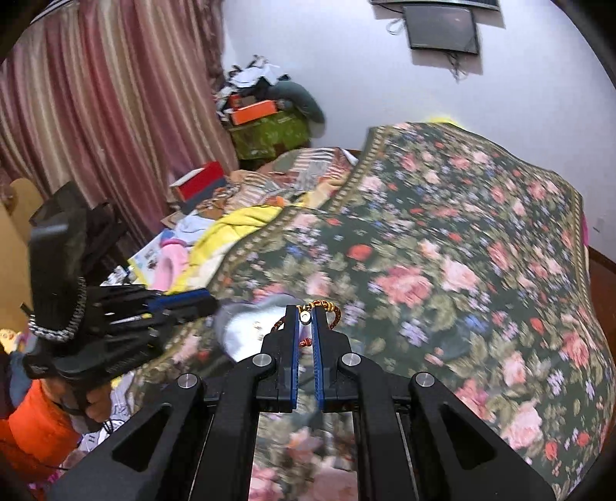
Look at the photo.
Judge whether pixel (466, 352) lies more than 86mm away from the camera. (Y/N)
Y
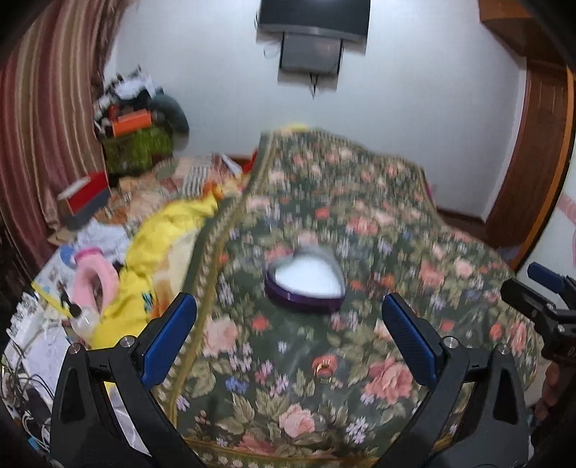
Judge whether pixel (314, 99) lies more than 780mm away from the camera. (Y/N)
Y
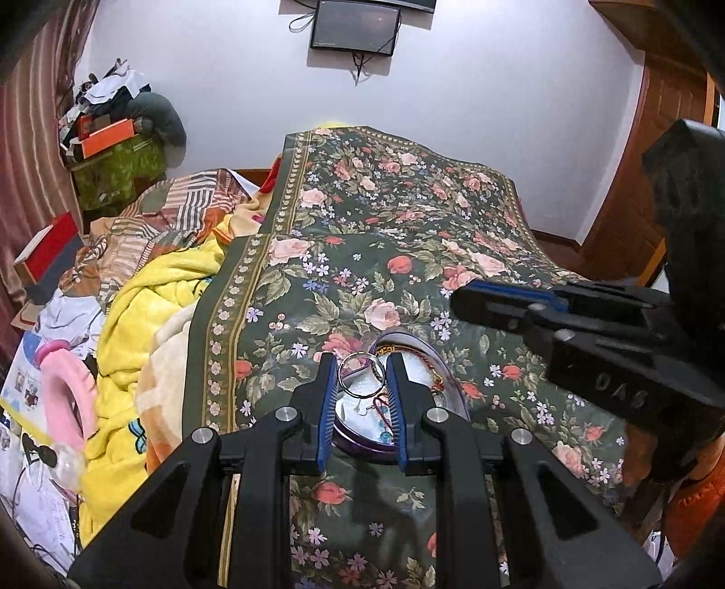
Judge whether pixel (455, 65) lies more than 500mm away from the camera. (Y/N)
Y
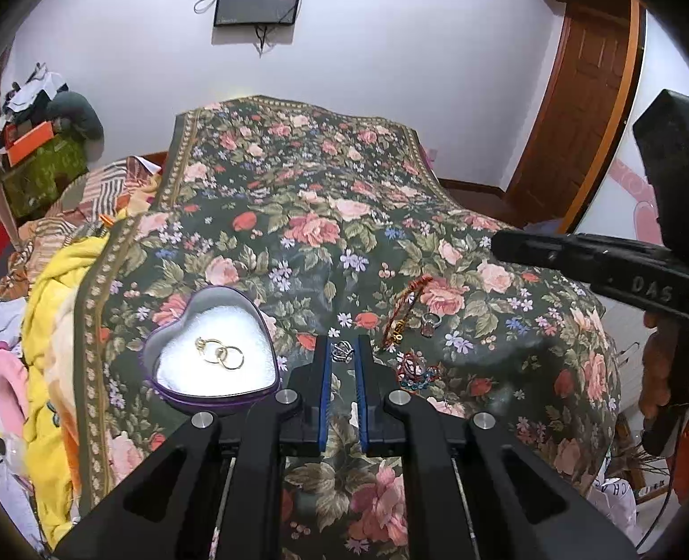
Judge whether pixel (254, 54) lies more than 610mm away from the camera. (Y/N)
Y
